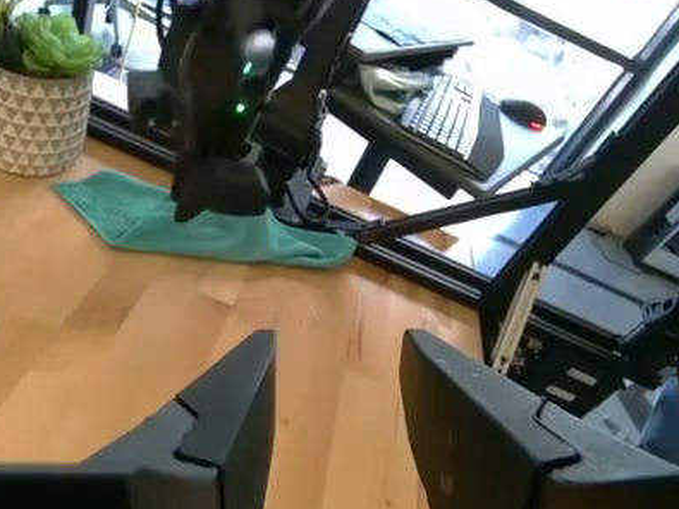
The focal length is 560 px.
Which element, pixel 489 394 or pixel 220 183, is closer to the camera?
pixel 489 394

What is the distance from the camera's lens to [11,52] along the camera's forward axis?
0.562 meters

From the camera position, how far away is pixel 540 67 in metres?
3.312

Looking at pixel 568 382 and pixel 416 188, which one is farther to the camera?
pixel 416 188

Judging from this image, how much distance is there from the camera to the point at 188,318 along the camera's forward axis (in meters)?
0.577

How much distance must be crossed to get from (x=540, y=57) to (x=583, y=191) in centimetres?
291.1

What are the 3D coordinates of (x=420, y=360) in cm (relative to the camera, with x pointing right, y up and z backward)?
(1.3, -1.8, -9.4)

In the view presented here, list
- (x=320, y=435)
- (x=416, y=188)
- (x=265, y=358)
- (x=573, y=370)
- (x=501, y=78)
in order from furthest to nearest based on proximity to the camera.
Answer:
(x=501, y=78), (x=416, y=188), (x=573, y=370), (x=320, y=435), (x=265, y=358)

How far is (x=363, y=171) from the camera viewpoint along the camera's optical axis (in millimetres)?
1054

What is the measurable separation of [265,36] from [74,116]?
13.24 inches

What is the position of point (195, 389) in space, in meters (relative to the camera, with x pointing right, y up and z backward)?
(-0.020, -0.019, -0.076)

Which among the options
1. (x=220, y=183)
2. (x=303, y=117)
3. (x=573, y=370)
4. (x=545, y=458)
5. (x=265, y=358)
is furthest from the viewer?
(x=573, y=370)

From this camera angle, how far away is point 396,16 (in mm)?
1262

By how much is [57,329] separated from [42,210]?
170 millimetres

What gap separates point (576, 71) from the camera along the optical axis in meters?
3.291

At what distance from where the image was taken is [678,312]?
793 millimetres

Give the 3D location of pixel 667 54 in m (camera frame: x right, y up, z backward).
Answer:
(1.738, 1.067, -3.144)

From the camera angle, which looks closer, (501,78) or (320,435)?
(320,435)

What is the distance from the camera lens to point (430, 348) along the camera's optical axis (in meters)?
0.096

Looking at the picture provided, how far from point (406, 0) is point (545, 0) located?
2.148 metres

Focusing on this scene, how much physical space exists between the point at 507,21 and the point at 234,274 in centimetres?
305.3

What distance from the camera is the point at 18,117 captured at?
0.578 meters

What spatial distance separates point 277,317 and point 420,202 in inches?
17.96
